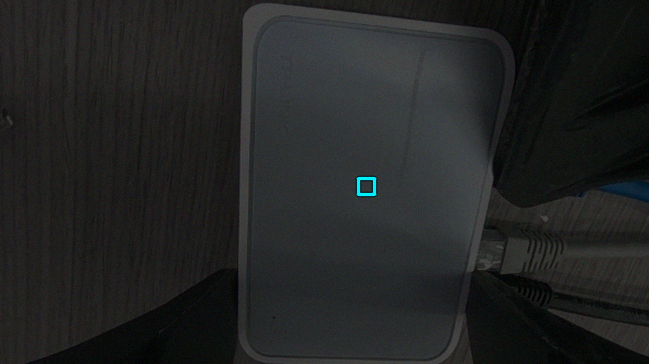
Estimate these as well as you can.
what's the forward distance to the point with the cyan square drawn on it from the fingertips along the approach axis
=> 0.008 meters.
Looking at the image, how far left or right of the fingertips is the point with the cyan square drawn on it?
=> 0.005 meters to the right.
